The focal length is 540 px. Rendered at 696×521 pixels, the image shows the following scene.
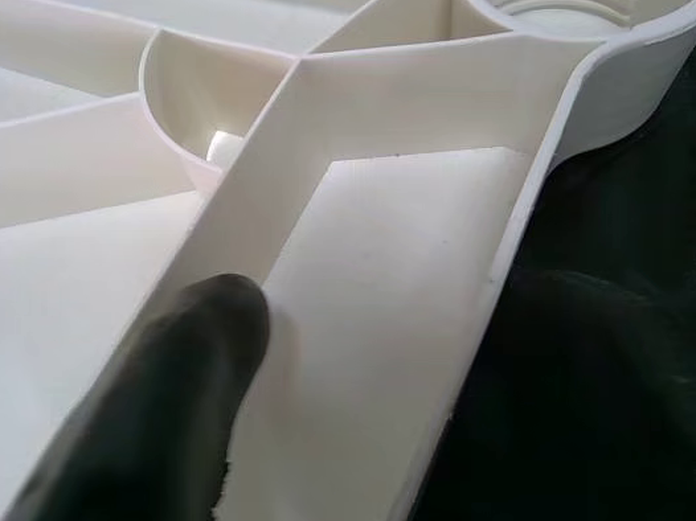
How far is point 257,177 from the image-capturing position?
0.115 meters

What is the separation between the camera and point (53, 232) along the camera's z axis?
0.506 ft

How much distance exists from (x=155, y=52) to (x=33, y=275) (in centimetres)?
7.0

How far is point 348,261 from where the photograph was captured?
0.398 ft

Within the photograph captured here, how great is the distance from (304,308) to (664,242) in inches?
2.88

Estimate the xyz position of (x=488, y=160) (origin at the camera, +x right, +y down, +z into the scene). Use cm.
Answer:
(3.3, -2.3, 12.5)

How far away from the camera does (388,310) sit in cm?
11.4

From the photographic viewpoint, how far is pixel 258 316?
3.74 inches

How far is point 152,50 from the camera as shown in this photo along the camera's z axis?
5.74 inches

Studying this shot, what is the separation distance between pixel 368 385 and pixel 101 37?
0.109 metres

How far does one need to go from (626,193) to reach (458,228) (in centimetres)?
3.4

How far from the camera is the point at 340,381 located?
107 mm

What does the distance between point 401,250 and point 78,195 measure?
0.097m

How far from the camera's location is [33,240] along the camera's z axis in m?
0.155

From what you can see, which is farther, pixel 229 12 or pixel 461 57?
pixel 229 12

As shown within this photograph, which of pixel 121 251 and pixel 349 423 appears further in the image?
pixel 121 251

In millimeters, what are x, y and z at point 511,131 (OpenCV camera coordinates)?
(37, -29, 121)

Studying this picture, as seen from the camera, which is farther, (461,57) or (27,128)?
(27,128)

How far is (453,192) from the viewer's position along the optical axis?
0.124 metres

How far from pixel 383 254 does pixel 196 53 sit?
75 mm

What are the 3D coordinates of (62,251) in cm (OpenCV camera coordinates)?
(-8.0, -0.2, 14.9)
